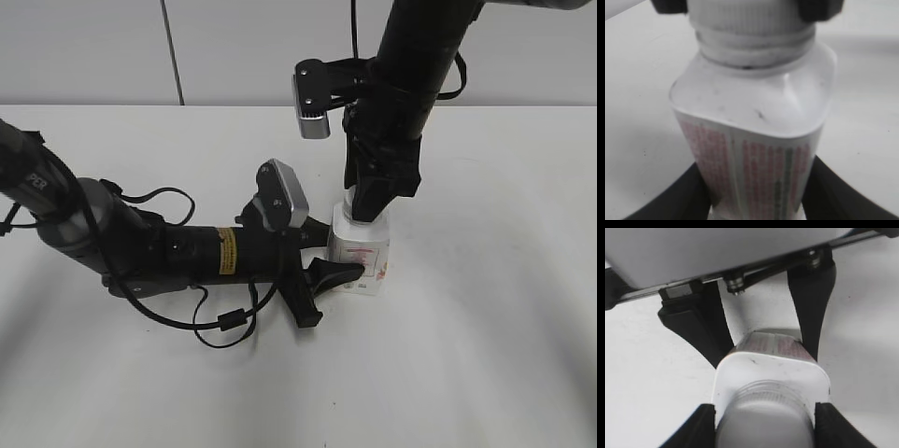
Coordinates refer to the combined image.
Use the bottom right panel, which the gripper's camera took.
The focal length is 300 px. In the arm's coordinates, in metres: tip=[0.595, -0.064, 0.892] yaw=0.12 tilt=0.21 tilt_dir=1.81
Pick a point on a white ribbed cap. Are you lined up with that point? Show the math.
White ribbed cap: pixel (762, 437)
Going straight down, the gripper lands at: (766, 426)
Gap right in the picture ≈ -0.001 m
Gap up in the picture ≈ 0.000 m
Picture right, in the arm's axes = (cos(yaw), sin(yaw)) = (cos(0.12), sin(0.12)) = (0.993, 0.120)
Picture up, in the arm's axes = (-sin(yaw), cos(yaw)) = (-0.120, 0.993)
Move = gap right × picture right + gap up × picture up = -0.001 × (0.993, 0.120) + 0.000 × (-0.120, 0.993) = (-0.001, 0.000) m
Goal = tip + move = (0.595, -0.064) + (-0.001, 0.000) = (0.594, -0.064) m
Length of the move = √((-0.001)² + 0.000²) = 0.001 m
Lined up (within 0.02 m)? 0.001 < 0.02, so yes
